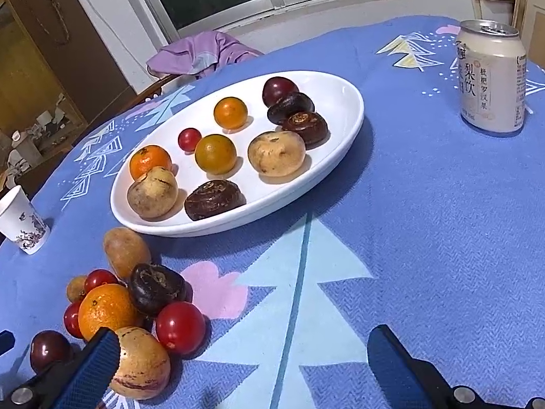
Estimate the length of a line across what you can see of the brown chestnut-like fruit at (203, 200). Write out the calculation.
True span ≈ 4.3 cm
Edges: (184, 207), (239, 189)
Span in the image = √((239 - 184)² + (207 - 189)²) = 58 px
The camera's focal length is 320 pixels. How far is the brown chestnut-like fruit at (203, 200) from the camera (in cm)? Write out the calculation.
Depth = focal length × true span / span in the image = 320 × 4.3 / 58 = 23.7 cm
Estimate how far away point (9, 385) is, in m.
0.227
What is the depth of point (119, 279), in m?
0.242
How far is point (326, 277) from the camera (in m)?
0.184
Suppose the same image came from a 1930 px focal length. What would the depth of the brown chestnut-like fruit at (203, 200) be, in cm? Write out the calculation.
Depth = focal length × true span / span in the image = 1930 × 4.3 / 58 = 143.1 cm
